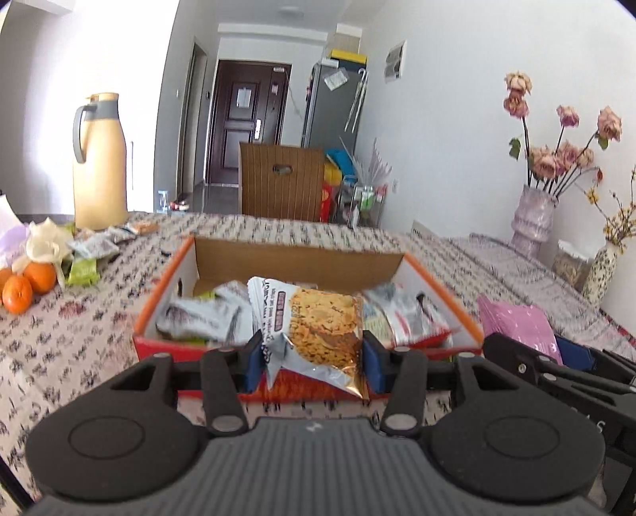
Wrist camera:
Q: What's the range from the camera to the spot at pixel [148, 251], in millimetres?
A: roughly 480 millimetres
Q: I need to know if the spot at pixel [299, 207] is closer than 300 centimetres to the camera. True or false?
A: true
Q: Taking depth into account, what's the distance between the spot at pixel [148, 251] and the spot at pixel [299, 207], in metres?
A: roughly 0.894 metres
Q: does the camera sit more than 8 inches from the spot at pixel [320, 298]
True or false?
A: false
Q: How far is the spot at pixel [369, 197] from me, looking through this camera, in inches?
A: roughly 81.1 inches
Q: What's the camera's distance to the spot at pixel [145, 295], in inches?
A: roughly 14.2 inches
